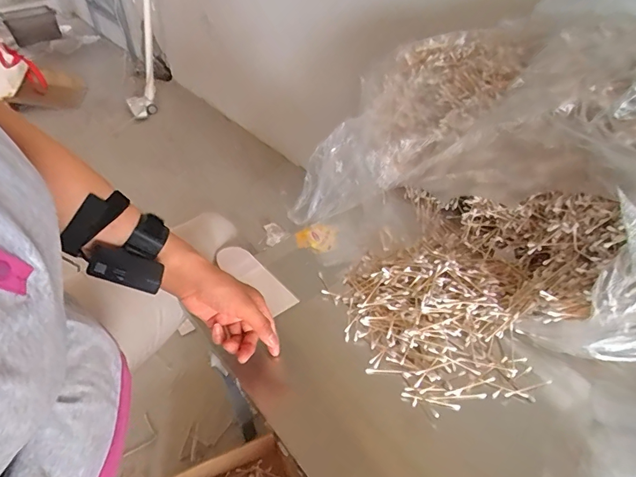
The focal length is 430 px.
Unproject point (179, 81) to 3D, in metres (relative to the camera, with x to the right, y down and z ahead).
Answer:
(-0.766, -0.871, 2.361)

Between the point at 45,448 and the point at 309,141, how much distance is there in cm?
139.3

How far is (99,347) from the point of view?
15.87 inches

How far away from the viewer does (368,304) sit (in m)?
0.625

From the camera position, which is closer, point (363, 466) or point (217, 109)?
point (363, 466)

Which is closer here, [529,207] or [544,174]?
[544,174]

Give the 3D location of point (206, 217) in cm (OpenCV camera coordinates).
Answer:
(-20.7, -3.9, 78.7)

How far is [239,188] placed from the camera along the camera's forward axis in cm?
178.4

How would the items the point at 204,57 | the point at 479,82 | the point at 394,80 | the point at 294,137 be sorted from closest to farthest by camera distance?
the point at 479,82
the point at 394,80
the point at 294,137
the point at 204,57

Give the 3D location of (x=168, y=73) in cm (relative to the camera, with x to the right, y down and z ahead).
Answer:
(-89.5, -98.5, 253.9)

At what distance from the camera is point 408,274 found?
25.48 inches

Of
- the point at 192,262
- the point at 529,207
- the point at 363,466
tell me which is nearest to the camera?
the point at 192,262

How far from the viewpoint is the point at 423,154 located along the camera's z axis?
794mm

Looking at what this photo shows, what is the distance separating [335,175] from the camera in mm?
779

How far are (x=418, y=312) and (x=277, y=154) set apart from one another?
1.345m

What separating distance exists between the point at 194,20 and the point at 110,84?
710 mm

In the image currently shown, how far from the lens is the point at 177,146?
2.095 m

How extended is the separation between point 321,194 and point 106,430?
20.49 inches

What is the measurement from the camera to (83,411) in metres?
0.355

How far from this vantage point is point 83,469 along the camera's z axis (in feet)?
1.137

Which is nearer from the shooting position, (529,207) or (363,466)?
(529,207)

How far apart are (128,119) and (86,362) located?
7.055 feet

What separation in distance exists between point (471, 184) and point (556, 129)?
20.0 centimetres
